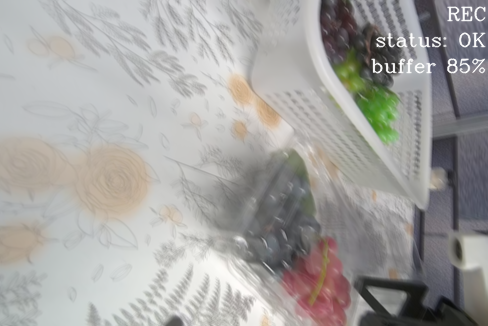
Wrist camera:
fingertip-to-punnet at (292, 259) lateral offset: right by 2.1 centimeters
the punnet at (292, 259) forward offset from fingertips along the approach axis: 9.7 centimeters
